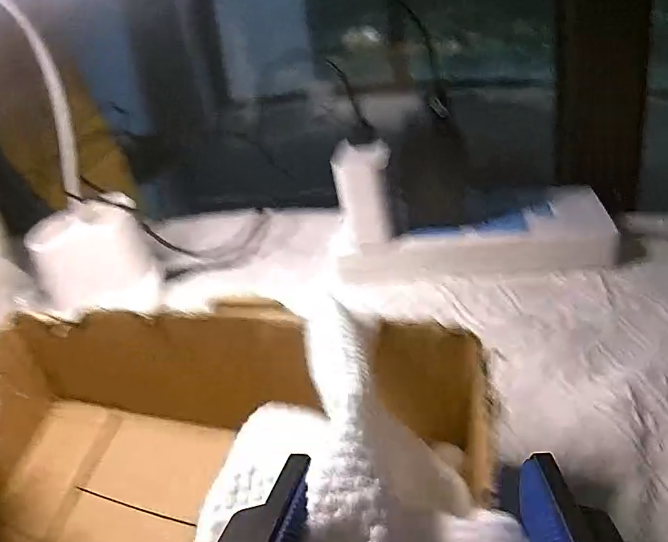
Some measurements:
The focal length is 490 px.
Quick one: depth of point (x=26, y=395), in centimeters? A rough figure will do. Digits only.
25
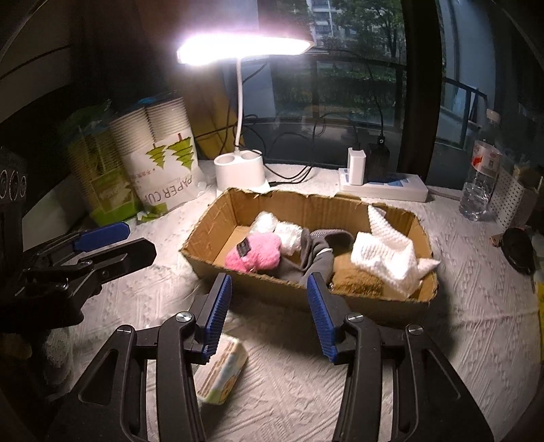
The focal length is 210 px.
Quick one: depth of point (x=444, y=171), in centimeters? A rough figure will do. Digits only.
40
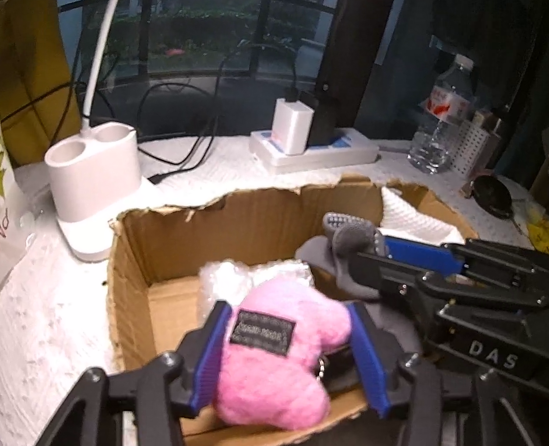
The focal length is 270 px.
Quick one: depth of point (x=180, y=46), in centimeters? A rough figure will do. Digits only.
32
